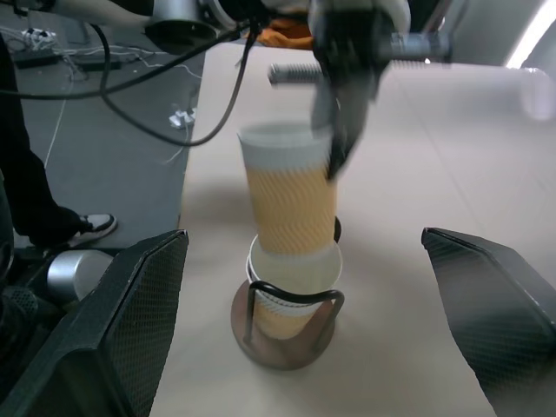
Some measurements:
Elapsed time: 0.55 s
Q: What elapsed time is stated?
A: The stated elapsed time is 0.55 s.
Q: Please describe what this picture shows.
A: A robotic gripper is positioned at a paper cup with a tan sleeve, which is above another cup in a holder on a pale table, while a person's leg and some cables are visible at the left.
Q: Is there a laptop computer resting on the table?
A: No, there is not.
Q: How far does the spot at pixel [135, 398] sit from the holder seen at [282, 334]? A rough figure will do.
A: The distance is about 26 centimeters.
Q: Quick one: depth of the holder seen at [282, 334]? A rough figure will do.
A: Roughly 31 centimeters from the viewpoint.
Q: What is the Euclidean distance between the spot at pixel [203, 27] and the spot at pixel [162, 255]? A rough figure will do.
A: It's about 28 centimeters.
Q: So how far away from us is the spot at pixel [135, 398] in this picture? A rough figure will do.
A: 6 centimeters, roughly.
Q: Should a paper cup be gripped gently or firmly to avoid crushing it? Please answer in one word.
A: Gently
